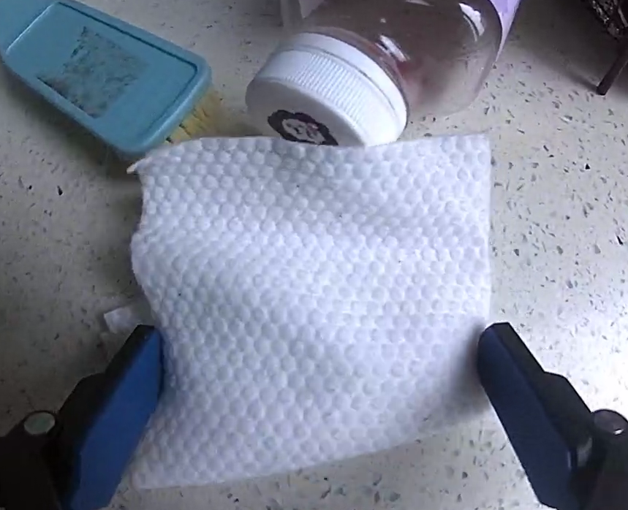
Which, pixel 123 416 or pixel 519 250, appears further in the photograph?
pixel 519 250

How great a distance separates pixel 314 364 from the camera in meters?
0.103

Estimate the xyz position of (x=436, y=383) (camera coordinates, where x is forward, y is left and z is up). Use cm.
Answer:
(10.6, -3.1, -3.3)

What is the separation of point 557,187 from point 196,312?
0.376 ft

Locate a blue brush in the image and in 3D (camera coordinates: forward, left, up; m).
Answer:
(95,63), at (0.120, 0.070, 0.059)

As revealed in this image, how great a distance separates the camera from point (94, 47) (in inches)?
4.80

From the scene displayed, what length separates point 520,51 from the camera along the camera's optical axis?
0.144m

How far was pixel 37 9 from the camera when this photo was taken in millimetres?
128

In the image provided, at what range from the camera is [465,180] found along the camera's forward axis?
10.4 cm

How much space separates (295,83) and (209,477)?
0.099m

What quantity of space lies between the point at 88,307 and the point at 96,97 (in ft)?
0.206

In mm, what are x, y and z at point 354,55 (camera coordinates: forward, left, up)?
(91, -9, 44)

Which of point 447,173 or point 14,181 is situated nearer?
point 447,173

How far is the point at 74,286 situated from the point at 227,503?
0.255 feet

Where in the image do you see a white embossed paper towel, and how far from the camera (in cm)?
[313,289], 10.5 cm

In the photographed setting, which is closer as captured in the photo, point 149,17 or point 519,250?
point 519,250

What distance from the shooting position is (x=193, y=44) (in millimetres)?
149

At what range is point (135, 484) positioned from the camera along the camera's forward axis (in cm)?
10.5

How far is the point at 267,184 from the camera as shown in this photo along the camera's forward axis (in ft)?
0.347
